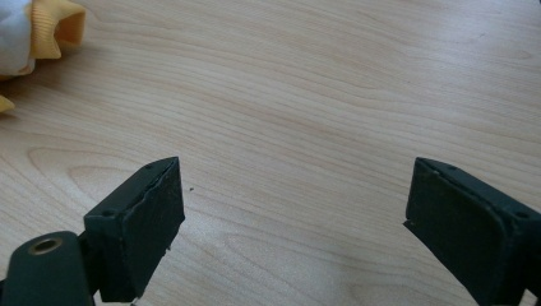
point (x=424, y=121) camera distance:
6.7 in
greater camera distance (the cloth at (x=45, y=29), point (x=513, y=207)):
the cloth at (x=45, y=29)
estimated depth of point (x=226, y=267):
4.6 in
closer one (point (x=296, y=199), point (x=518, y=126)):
point (x=296, y=199)
